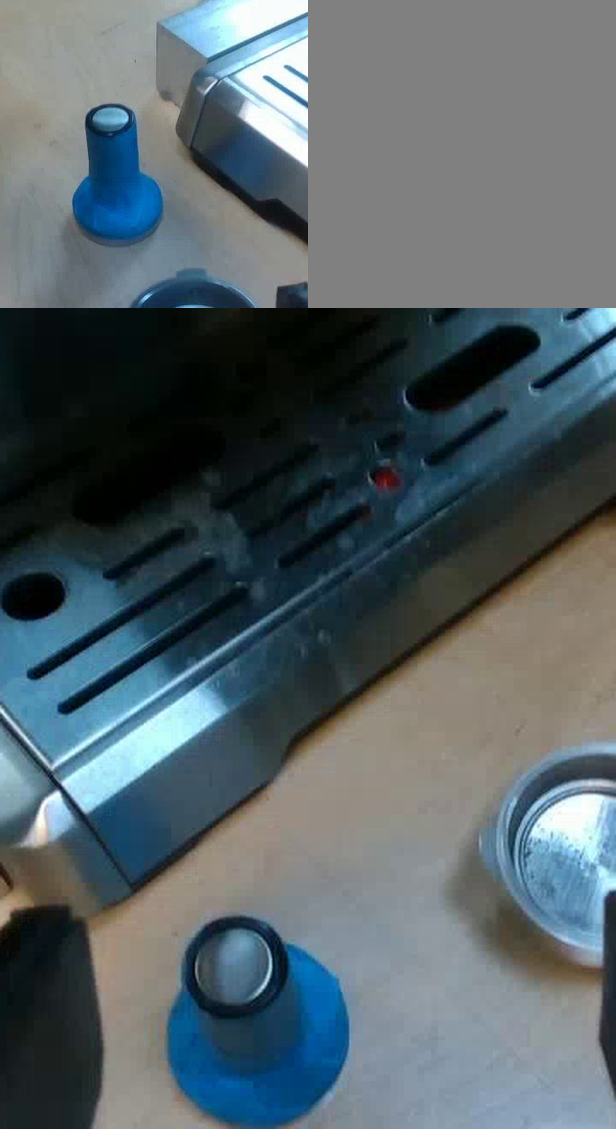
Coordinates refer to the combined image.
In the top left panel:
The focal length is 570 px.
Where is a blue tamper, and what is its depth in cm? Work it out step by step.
Position in the image: (115, 177)
Endpoints: (118, 104), (118, 243)
Apparent size = 243 - 104 = 139 px
Real size ~ 7.5 cm
Depth = focal length * real size / apparent size = 570 * 7.5 / 139 = 30.8 cm
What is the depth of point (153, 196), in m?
0.314
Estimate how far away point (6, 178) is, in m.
0.354
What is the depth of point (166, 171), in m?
0.349
